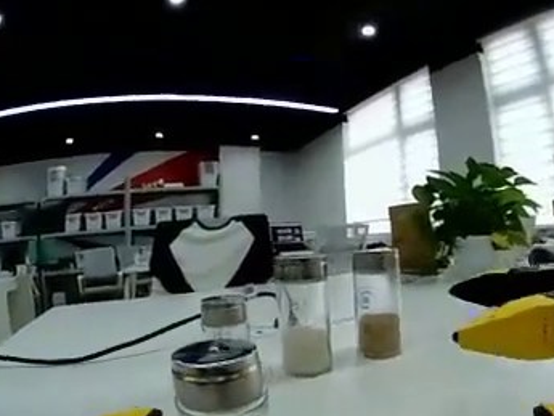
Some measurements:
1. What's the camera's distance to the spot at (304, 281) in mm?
Around 320 millimeters
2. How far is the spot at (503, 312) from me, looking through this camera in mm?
Around 119 millimeters
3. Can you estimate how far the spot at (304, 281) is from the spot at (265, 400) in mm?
Around 183 millimeters
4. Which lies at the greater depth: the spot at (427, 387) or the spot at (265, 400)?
The spot at (427, 387)
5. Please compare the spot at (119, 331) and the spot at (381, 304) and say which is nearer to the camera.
The spot at (381, 304)
